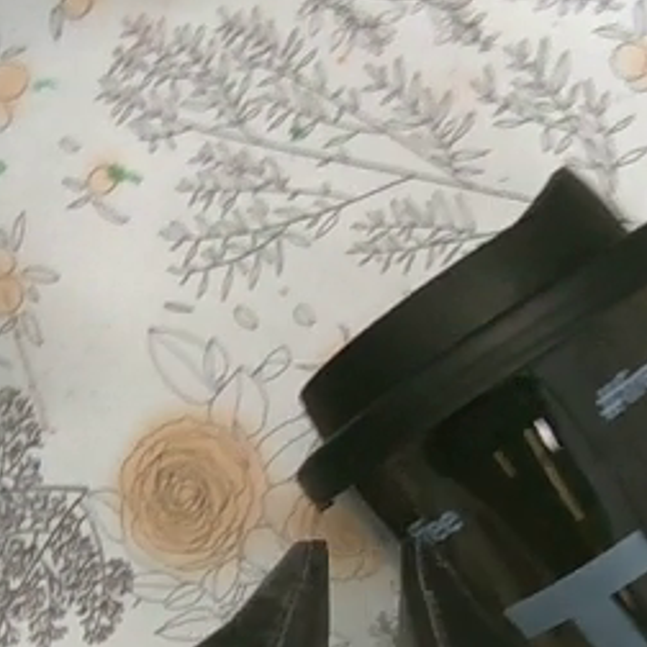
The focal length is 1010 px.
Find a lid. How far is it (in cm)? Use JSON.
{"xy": [486, 317], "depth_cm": 16.0}
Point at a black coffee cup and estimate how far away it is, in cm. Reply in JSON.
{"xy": [550, 419], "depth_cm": 15.7}
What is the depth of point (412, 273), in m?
0.25
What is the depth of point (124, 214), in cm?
27.1
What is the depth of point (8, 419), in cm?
27.3
